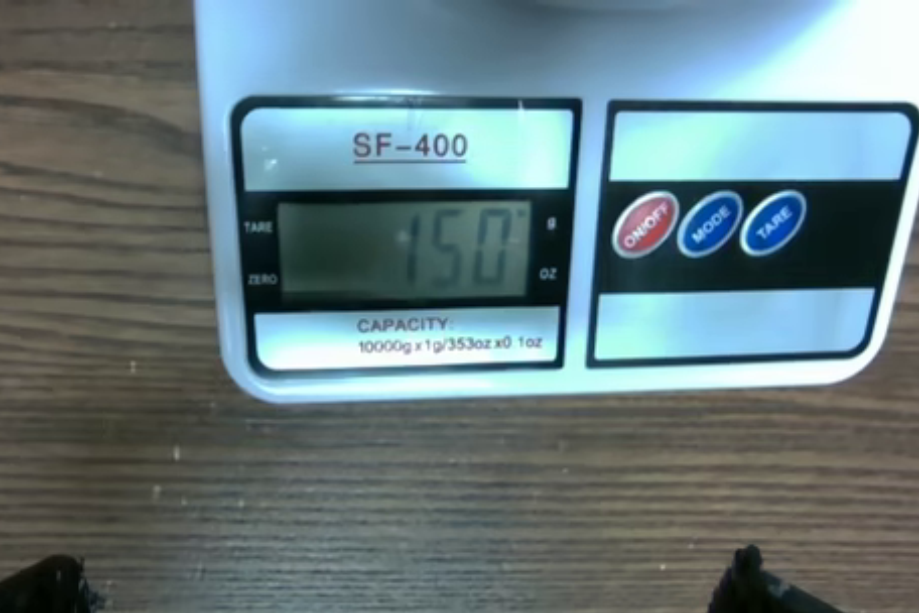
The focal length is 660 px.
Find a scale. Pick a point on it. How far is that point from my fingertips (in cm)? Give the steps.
Where the fingertips would meet: at (405, 596), depth ~ 9.5 cm
Scale: at (559, 194), depth ~ 13.4 cm
Forward = object depth - fingertip depth = 13.4 - 9.5 = 3.9 cm
Right of the fingertips ~ 3.1 cm
Down from the fingertips ~ -6.8 cm
Straight-line distance = sqrt(forward**2 + right**2 + down**2) = sqrt(3.9**2 + 3.1**2 + (-6.8)**2) = 8.4 cm
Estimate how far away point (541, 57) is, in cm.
12.6
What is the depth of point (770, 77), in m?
0.131
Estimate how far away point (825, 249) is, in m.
0.142
